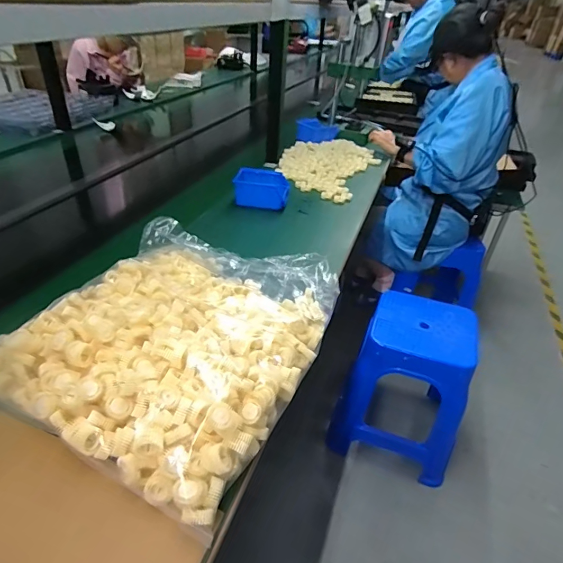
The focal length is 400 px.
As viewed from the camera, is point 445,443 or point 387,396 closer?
point 445,443

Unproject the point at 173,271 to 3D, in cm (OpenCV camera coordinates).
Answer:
(-20.2, -1.8, 74.7)

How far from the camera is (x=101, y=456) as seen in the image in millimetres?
445

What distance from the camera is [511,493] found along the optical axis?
1263 millimetres

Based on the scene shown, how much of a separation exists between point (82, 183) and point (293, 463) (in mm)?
1212

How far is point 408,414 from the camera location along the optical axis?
5.072 feet

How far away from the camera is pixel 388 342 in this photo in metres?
1.15

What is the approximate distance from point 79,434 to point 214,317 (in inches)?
9.65

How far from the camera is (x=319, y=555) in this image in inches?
42.19

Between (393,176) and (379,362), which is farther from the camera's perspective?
(393,176)

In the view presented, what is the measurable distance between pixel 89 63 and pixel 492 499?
2852 mm

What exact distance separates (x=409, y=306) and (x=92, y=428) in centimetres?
105.0

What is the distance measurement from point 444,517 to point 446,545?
3.28 inches

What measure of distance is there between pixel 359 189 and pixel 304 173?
195mm

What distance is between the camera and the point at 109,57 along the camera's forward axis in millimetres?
2354

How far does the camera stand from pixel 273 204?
3.591 ft

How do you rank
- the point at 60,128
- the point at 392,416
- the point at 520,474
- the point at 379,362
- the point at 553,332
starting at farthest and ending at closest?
the point at 553,332, the point at 60,128, the point at 392,416, the point at 520,474, the point at 379,362

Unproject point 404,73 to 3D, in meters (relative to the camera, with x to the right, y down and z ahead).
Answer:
(0.707, -1.195, 2.473)

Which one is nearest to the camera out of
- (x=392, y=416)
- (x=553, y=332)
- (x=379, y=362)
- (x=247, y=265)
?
(x=247, y=265)

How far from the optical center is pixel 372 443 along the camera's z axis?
4.457ft

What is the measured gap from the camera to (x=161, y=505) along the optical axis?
40.8cm

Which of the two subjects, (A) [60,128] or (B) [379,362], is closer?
(B) [379,362]

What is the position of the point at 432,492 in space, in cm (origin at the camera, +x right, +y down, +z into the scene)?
(48.2, 68.0, 127.1)
